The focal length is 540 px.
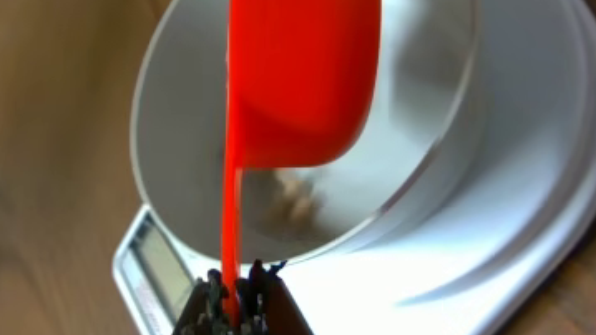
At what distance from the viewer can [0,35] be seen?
50.7cm

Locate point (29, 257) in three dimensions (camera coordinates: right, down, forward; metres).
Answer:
(-0.188, 0.064, 0.359)

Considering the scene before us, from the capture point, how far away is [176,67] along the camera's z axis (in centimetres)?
19.8

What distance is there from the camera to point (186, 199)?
0.18m

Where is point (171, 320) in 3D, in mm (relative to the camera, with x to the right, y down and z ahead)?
(-58, 70, 244)

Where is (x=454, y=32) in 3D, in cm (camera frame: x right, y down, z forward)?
(4.6, -4.1, 16.6)

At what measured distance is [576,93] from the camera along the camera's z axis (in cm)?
15.8

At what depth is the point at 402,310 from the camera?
0.596ft

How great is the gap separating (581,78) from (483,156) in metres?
0.03

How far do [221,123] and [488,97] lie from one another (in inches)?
3.85

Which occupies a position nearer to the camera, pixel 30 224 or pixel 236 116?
pixel 236 116

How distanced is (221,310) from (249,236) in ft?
0.30

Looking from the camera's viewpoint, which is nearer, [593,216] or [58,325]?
[593,216]

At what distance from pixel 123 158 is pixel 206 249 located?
192 millimetres

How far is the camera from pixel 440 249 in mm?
166

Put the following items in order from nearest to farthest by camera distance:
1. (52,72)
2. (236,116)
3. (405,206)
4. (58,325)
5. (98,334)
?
(236,116) < (405,206) < (98,334) < (58,325) < (52,72)

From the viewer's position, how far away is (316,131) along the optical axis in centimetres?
10.5

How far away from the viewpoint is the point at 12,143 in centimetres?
42.1

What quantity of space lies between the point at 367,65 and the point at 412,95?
0.244 feet

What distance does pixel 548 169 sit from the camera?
0.512 feet

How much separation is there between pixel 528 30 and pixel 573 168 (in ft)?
0.14

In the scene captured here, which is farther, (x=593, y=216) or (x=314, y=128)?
(x=593, y=216)

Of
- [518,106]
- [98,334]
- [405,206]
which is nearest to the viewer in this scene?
[405,206]
